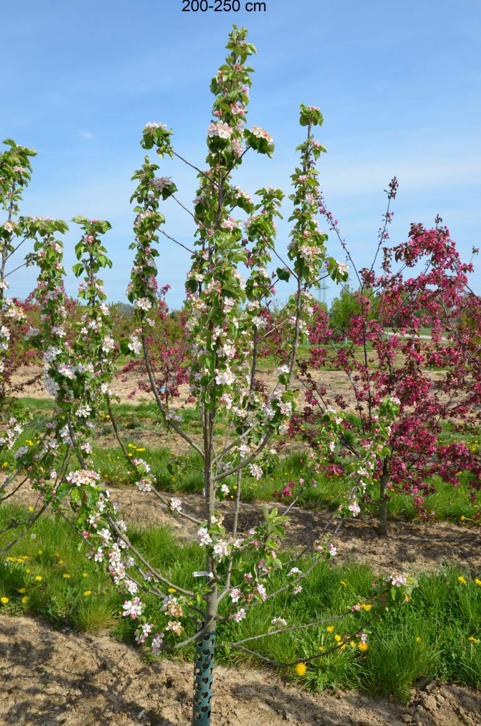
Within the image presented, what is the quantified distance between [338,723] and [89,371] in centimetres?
238

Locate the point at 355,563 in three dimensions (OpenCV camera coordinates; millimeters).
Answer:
(975, 1702, 4134)

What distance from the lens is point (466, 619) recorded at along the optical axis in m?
3.47

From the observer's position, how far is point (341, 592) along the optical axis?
3649 millimetres

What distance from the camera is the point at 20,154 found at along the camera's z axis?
3.27 m

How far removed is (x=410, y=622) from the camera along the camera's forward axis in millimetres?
3350

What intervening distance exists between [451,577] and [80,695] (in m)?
2.77

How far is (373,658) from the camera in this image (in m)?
3.03

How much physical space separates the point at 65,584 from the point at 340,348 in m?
3.32

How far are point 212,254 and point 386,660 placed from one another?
8.64 feet

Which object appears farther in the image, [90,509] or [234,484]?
[234,484]

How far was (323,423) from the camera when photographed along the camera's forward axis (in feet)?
10.3

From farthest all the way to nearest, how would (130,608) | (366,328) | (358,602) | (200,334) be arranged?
(366,328) → (358,602) → (130,608) → (200,334)

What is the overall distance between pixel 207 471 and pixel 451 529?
12.2 feet

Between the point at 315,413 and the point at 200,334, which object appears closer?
the point at 200,334

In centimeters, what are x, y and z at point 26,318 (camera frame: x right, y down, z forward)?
(-133, -28, 301)

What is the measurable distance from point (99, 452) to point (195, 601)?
4566 millimetres

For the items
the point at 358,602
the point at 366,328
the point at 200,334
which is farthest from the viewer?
the point at 366,328

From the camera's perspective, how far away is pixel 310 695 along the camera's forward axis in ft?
9.66

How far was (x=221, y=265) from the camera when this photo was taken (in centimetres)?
208

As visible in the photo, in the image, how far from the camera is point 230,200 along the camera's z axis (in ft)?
7.80

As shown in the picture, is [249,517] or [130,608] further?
[249,517]

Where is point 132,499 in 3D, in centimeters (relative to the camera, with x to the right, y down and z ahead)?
(-124, 156, 556)
